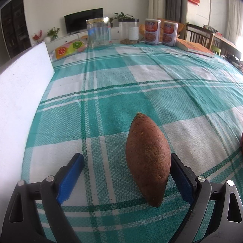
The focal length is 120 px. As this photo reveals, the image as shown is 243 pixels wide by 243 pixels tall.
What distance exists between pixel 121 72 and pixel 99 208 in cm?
23.5

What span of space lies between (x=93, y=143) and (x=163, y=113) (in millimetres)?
100

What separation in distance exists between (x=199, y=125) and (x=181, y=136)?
39mm

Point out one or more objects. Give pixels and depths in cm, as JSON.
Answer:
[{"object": "sweet potato", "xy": [148, 160], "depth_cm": 8.3}, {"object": "table", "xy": [144, 78], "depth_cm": 20.9}]

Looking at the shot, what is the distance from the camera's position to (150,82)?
0.201m

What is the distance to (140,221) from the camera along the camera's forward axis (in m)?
0.074

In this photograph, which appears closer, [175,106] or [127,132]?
[127,132]

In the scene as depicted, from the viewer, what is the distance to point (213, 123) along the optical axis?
13.6cm

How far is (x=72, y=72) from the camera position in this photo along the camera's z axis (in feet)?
0.810

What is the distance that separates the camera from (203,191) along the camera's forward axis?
0.169ft

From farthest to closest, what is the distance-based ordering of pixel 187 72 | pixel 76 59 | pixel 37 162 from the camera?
pixel 76 59
pixel 187 72
pixel 37 162

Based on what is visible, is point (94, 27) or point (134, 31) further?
point (134, 31)

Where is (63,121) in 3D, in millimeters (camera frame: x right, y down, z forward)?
(-83, 0, 151)

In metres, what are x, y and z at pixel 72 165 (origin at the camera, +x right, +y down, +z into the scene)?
(-0.043, 0.038, 0.089)

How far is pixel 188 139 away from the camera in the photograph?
0.405ft

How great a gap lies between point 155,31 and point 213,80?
0.986ft

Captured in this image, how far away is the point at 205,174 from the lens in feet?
0.305

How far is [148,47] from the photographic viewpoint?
0.363m
